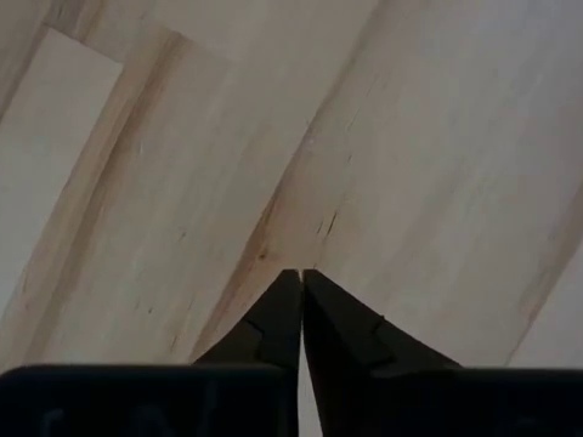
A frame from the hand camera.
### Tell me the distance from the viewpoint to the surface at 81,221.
0.182 metres.

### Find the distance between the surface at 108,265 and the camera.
0.183 metres.

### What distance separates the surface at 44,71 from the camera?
0.178 metres.

